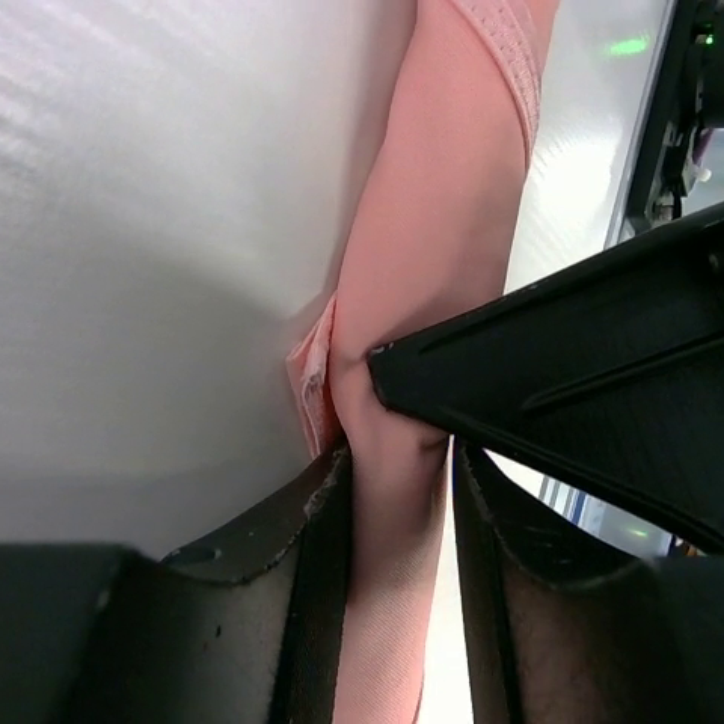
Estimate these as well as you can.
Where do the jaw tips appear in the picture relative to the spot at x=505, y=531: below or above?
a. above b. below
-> a.
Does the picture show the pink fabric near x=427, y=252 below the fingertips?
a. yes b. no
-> b.
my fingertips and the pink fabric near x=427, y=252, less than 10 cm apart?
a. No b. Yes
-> b.
